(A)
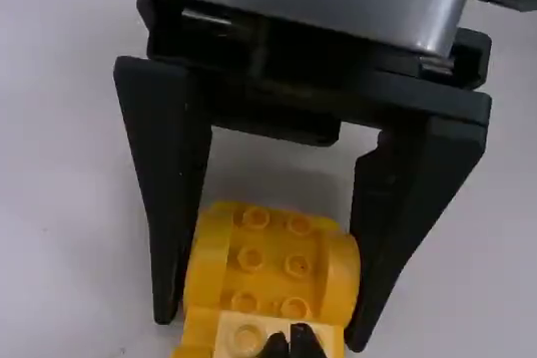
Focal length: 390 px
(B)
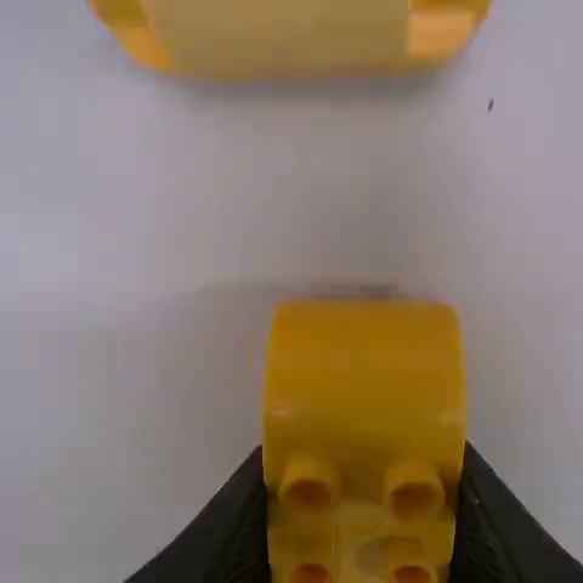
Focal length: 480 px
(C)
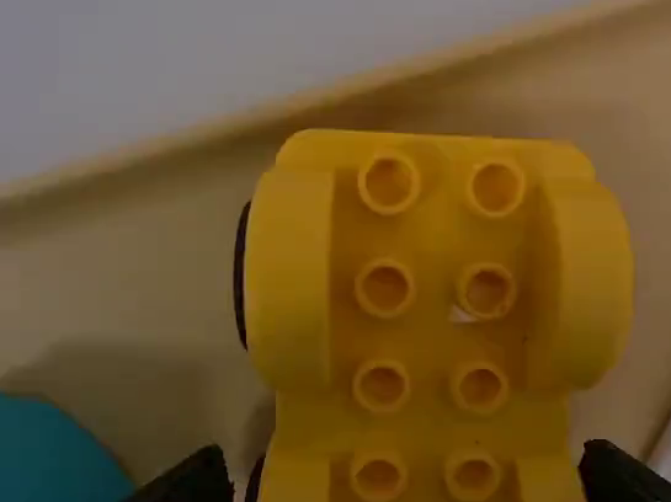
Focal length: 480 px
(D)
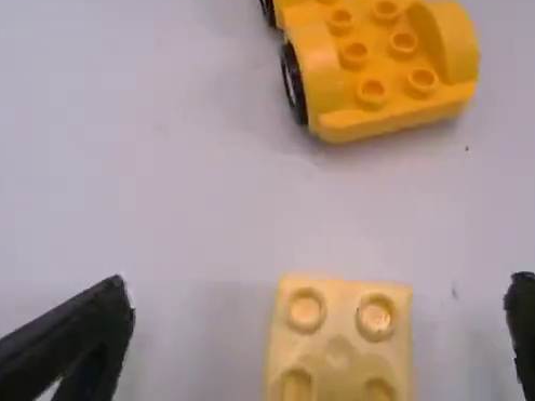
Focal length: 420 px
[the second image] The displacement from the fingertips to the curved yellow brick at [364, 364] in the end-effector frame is 0.00 m to the right, 0.03 m up and 0.01 m back.
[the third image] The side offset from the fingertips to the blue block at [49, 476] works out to 0.06 m to the left.
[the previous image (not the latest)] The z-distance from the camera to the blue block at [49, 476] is 0.08 m.
